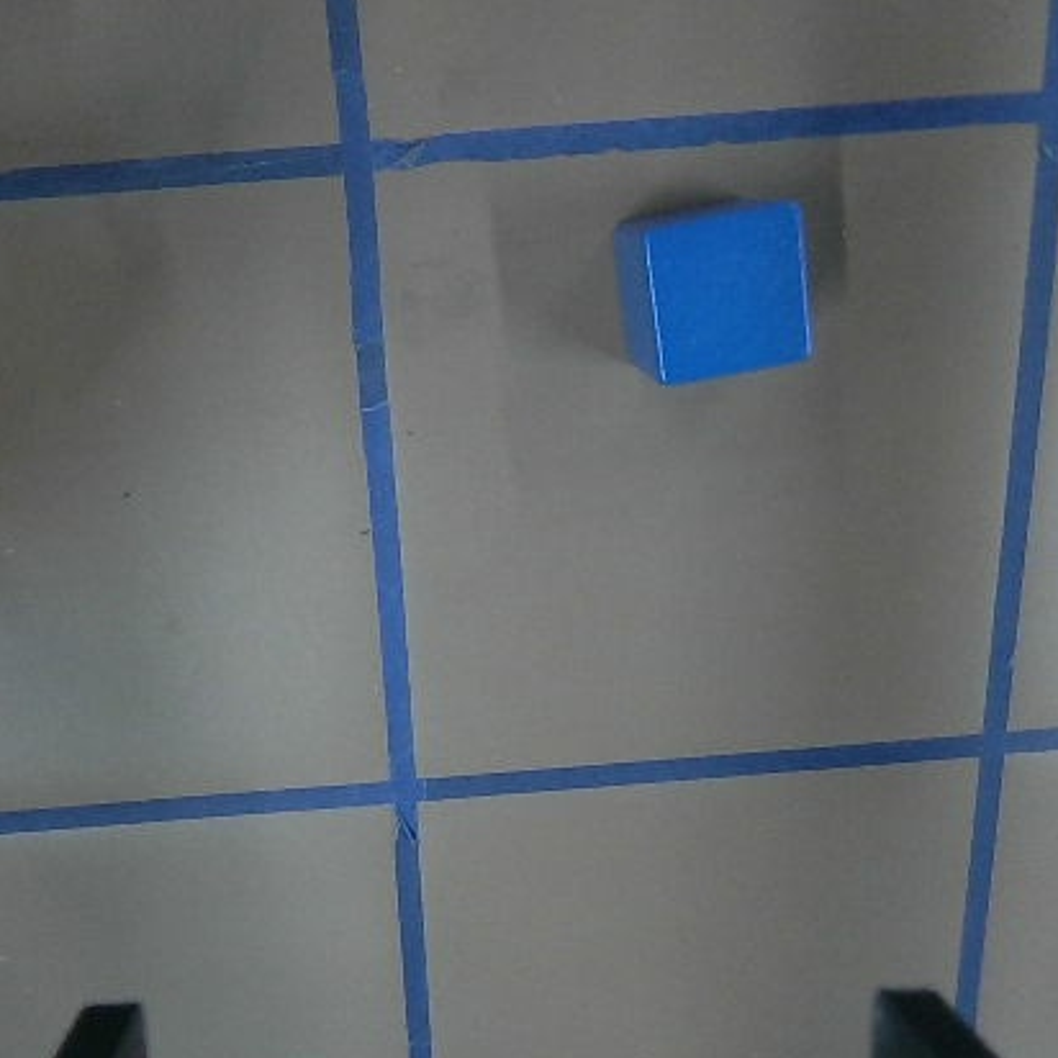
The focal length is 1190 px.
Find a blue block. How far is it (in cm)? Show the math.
Position in the image: (712, 278)
Endpoints: (705, 210), (726, 373)
Apparent span = sqrt((726 - 705)^2 + (373 - 210)^2) = 164 px
Actual span: about 5.0 cm
Distance = focal length * actual span / apparent span = 1190 * 5.0 / 164 = 36.3 cm
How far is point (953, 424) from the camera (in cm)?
43.4
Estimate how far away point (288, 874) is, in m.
0.484
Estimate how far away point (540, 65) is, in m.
0.391
